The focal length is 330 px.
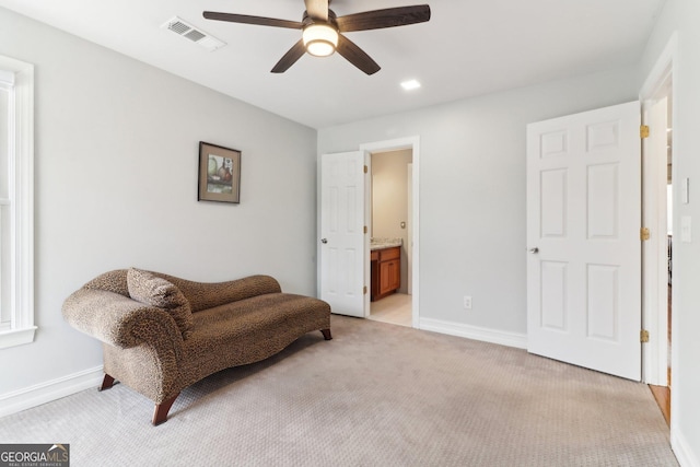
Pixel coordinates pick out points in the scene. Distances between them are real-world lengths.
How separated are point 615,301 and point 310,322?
2449 mm

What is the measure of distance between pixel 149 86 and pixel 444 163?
2.77 metres

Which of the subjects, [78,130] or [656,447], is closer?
[656,447]

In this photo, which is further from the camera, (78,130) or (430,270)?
(430,270)

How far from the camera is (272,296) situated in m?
3.23

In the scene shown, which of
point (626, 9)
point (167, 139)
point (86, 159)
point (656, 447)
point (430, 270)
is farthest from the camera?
point (430, 270)

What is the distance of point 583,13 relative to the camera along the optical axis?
6.56ft

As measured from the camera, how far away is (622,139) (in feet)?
8.01

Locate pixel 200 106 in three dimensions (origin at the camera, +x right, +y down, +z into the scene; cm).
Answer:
(-137, -117, 304)

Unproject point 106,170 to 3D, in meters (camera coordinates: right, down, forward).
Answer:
(-1.78, -0.46, 2.42)

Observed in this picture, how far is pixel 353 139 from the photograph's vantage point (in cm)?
412

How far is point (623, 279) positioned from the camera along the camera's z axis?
2436mm

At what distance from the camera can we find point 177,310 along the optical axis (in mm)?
2023

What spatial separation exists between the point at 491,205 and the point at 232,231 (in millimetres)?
2595

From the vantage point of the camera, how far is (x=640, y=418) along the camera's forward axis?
192 centimetres

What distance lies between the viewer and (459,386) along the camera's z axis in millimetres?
2318

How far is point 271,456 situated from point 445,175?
113 inches

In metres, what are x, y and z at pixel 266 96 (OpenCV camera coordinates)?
(-0.84, -1.37, 3.31)

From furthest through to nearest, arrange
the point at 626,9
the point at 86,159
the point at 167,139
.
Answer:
the point at 167,139, the point at 86,159, the point at 626,9

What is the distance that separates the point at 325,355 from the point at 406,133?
8.15ft

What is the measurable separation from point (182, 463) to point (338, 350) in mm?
1597

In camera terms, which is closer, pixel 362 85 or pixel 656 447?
pixel 656 447

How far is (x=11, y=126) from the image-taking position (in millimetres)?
2012
